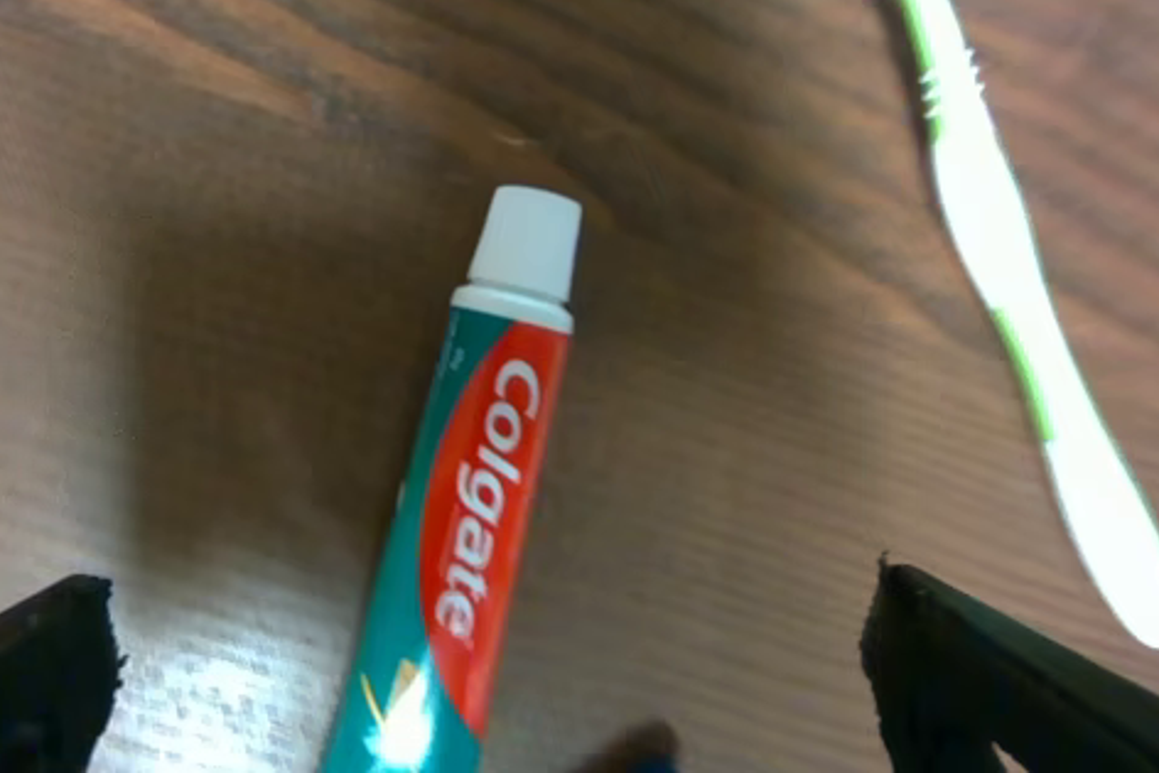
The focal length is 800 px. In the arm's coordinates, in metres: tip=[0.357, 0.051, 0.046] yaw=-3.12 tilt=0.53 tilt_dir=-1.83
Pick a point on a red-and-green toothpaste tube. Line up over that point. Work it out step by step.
Red-and-green toothpaste tube: at (416, 690)
Going straight down, the gripper lands at: (432, 549)
Error right in the picture ≈ -0.002 m
Error up in the picture ≈ -0.023 m
Picture right, in the arm's axes = (cos(yaw), sin(yaw)) = (cos(-3.12), sin(-3.12)) = (-1.000, -0.022)
Picture up, in the arm's axes = (-sin(yaw), cos(yaw)) = (0.022, -1.000)
Move = error right · picture right + error up · picture up = -0.002 · (-1.000, -0.022) + (-0.023) · (0.022, -1.000) = (0.001, 0.023) m
New position = tip + move = (0.357, 0.051) + (0.001, 0.023) = (0.358, 0.074) m
Length of the move = √(0.001² + 0.023²) = 0.023 m
Lined up to begin with (within 0.02 m)? 0.023 ≥ 0.02, so no
